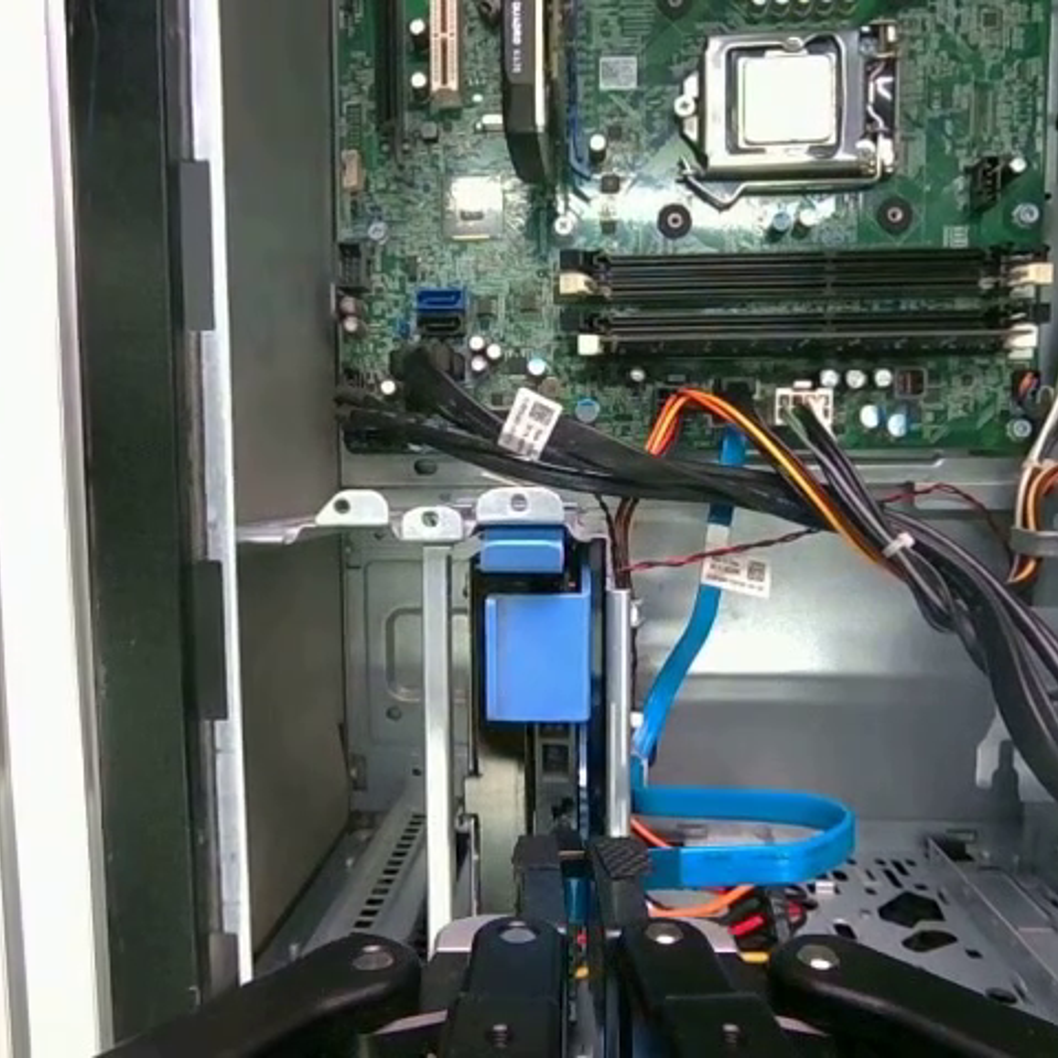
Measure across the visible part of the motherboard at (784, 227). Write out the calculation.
Actual size ~ 24.5 cm
Opposite edges: (338, 227), (1043, 227)
Size in pixels = 1043 - 338 = 705 px
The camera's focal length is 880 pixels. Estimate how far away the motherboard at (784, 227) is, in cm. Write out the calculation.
Distance from the camera = focal length * actual size / size in pixels = 880 * 24.5 / 705 = 30.6 cm
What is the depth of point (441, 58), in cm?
29.3
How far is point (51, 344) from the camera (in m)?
0.347
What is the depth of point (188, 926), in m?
0.171
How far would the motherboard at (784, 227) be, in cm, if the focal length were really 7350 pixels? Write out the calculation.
Distance from the camera = focal length * actual size / size in pixels = 7350 * 24.5 / 705 = 255.4 cm
